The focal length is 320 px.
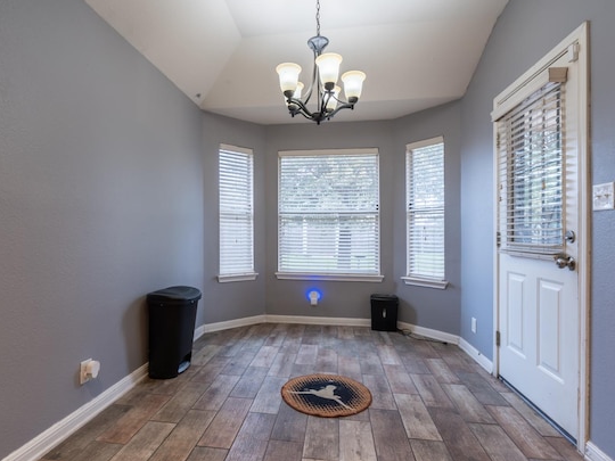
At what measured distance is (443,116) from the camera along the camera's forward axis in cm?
351

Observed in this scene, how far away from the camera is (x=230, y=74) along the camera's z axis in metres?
3.27

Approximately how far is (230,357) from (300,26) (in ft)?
10.1

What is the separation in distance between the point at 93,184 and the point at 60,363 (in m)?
1.06

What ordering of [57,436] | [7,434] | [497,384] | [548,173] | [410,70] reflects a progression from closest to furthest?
[7,434]
[57,436]
[548,173]
[497,384]
[410,70]

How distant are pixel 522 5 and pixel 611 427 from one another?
8.69 feet

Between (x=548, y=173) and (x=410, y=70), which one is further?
(x=410, y=70)

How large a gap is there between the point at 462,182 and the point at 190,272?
9.51 feet

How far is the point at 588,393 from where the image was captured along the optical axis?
1723 mm

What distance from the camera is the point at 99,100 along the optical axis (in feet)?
6.60

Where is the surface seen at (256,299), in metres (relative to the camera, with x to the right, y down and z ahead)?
(-0.65, 0.88, 4.02)

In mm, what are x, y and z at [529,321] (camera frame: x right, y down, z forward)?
(1478, 615, 2254)

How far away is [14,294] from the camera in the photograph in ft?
4.71

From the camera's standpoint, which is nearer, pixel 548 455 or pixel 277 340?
pixel 548 455

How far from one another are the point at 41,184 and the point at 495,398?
122 inches

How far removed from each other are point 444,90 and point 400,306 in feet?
7.78

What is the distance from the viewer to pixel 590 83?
5.72ft

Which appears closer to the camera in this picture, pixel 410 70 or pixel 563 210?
pixel 563 210

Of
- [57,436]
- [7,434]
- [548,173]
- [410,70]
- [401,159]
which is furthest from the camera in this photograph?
[401,159]

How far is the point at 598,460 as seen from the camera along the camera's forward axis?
5.36ft

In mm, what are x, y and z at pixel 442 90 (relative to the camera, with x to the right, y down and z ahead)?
(1315, -1377, 3272)

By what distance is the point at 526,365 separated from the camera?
226 centimetres

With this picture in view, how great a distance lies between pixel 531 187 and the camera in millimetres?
2230
